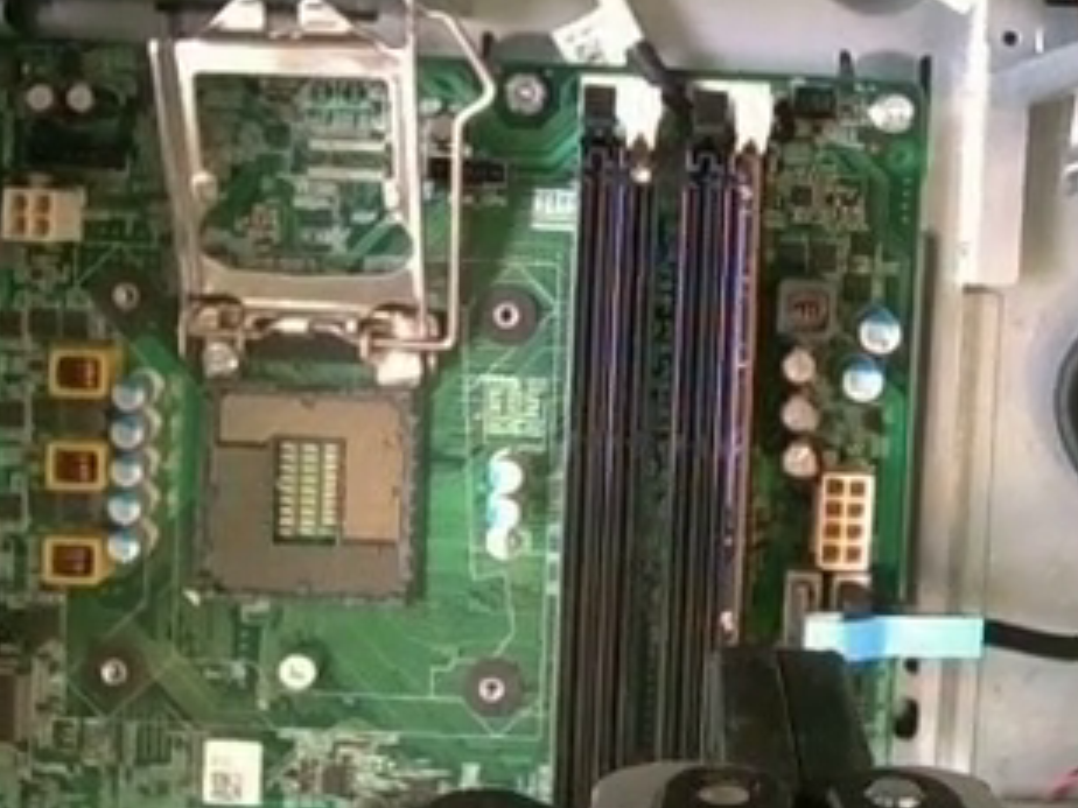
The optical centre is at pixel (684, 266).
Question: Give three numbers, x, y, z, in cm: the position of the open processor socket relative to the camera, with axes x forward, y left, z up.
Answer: (27.2, 7.5, -4.6)

